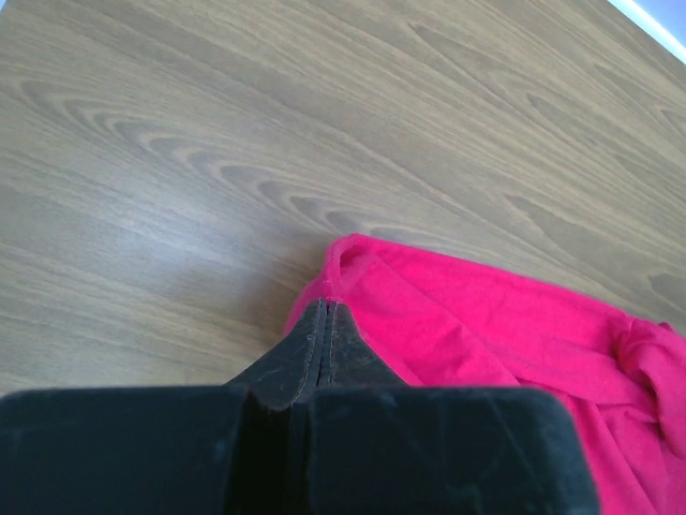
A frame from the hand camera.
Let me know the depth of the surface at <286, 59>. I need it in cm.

29.1cm

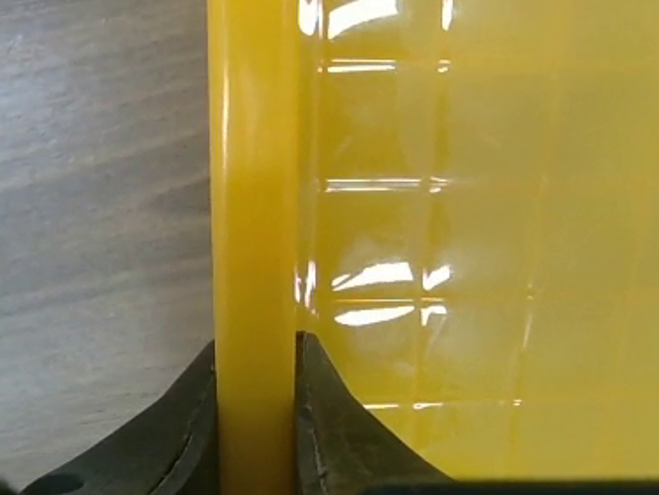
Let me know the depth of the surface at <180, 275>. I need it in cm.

16.2cm

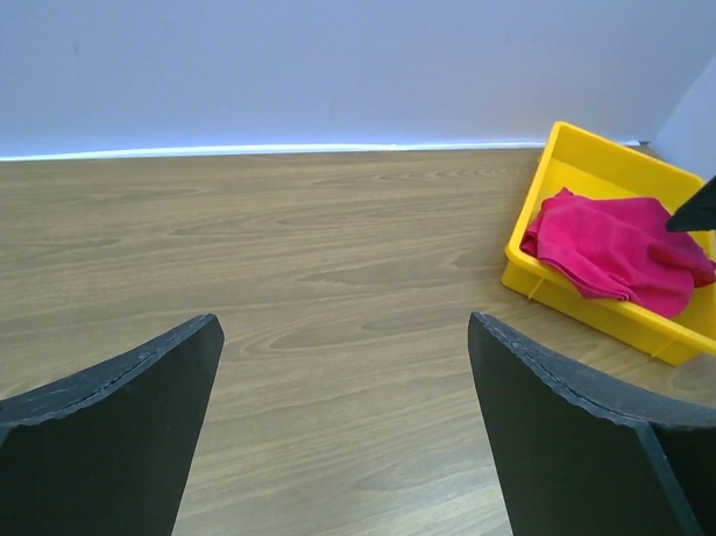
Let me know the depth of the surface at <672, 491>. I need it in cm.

5.6cm

